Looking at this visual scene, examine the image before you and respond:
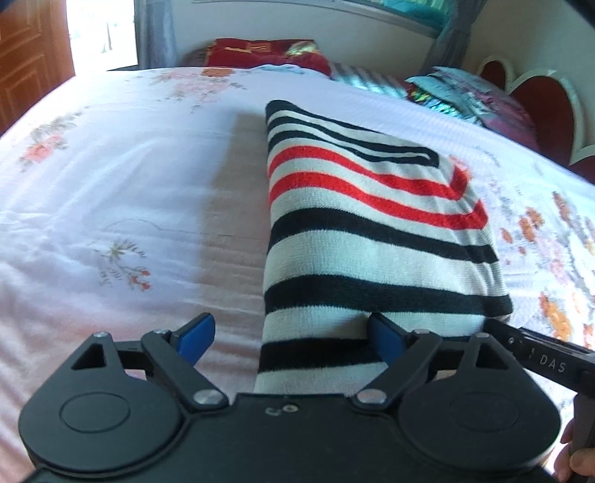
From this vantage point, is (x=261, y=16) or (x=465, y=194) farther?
(x=261, y=16)

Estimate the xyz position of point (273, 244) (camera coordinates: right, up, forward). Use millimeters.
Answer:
(-11, 5, 171)

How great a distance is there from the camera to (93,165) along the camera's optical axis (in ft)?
0.779

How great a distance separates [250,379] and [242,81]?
44.2cm

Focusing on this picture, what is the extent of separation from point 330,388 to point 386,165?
0.202 m

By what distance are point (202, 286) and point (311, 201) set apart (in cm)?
9.6

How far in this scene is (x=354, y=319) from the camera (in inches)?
5.45

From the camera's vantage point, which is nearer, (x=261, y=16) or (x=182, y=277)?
(x=182, y=277)

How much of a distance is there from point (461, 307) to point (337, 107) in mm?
353

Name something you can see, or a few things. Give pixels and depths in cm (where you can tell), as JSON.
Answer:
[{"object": "folded knit garment", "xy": [364, 230], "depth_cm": 17.3}, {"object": "headboard", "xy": [536, 93]}, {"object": "red cushion", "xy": [268, 53], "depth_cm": 115.5}, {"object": "floral bedsheet", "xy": [111, 185], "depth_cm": 22.6}]

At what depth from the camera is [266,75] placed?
42.6 cm

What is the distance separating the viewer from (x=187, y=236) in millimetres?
211

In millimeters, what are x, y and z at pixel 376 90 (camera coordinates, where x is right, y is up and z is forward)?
(455, 861, 1239)

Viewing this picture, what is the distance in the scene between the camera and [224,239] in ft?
0.709

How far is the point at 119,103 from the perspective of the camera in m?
0.313

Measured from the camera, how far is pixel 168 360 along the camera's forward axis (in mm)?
74

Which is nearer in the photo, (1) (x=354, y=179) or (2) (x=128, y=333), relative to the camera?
(2) (x=128, y=333)

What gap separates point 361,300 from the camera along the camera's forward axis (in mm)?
145
